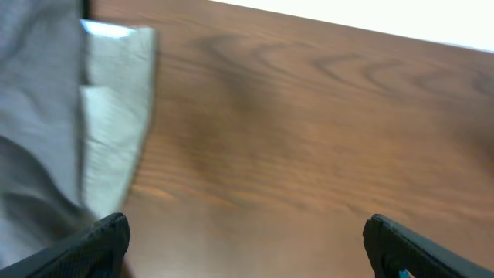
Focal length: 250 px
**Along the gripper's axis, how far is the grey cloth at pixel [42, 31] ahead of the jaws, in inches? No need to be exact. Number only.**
10

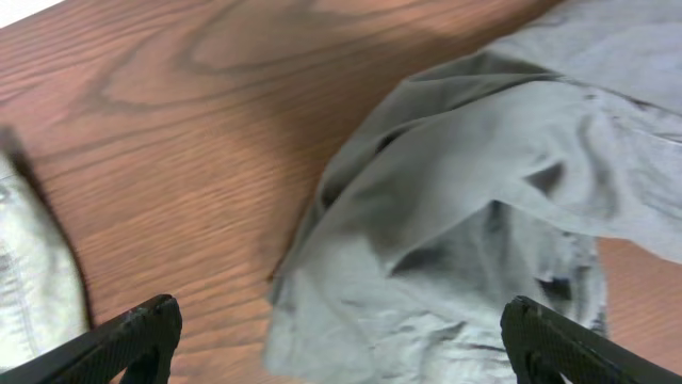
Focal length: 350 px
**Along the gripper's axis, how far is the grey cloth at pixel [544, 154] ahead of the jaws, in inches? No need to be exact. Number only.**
4

